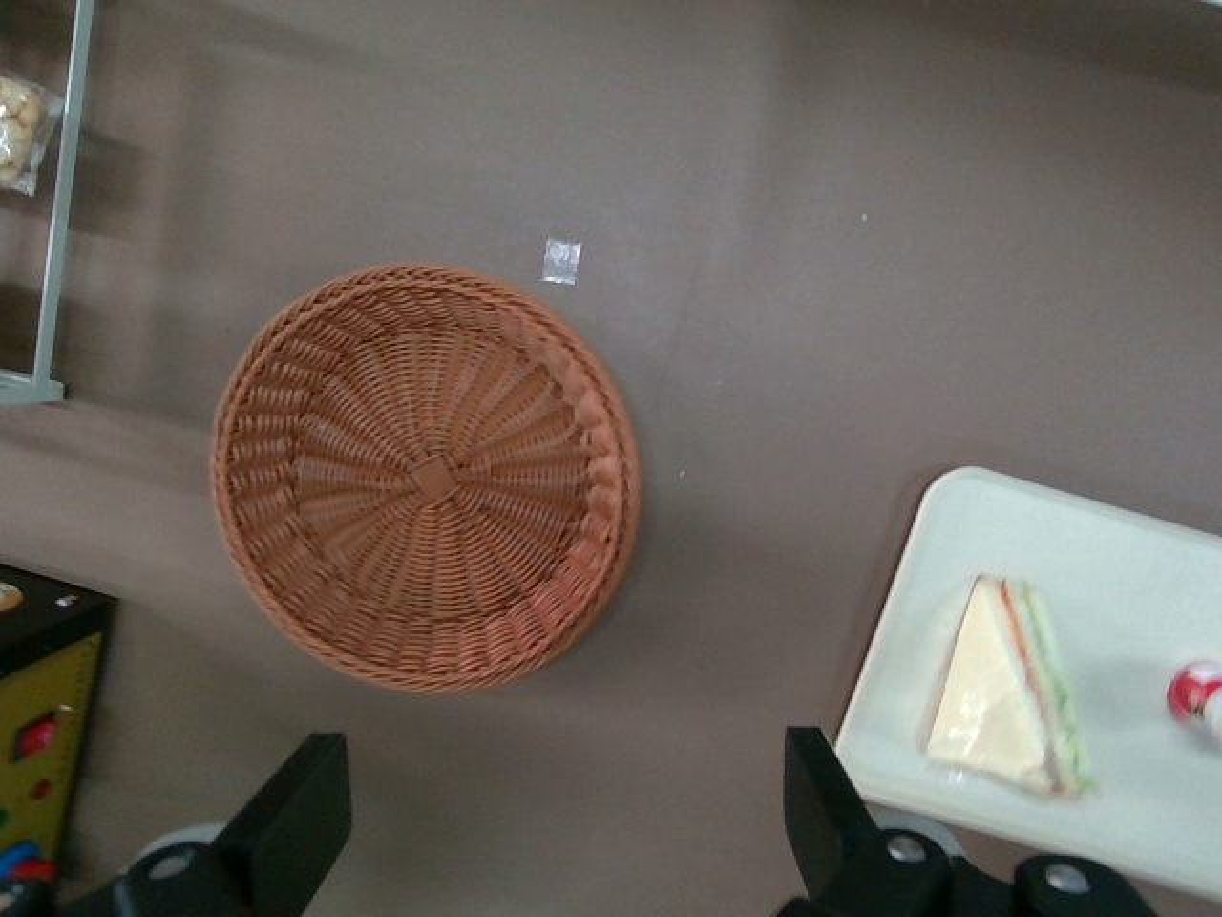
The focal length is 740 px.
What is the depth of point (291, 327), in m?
0.49
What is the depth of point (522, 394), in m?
0.54
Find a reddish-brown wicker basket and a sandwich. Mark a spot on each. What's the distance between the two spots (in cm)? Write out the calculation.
Reddish-brown wicker basket: pixel (287, 384), depth ≈ 51.8 cm
Sandwich: pixel (1009, 684), depth ≈ 55.9 cm
Difference in the image plane ≈ 57.4 cm
Depth difference = 55.9 - 51.8 = 4.1 cm
Distance = sqrt(difference in the image plane^2 + depth difference^2) = sqrt(57.4^2 + 4.1^2) = 57.5 cm
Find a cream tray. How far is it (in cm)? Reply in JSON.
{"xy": [1146, 556], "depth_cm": 54.4}
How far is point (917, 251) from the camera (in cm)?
52.5
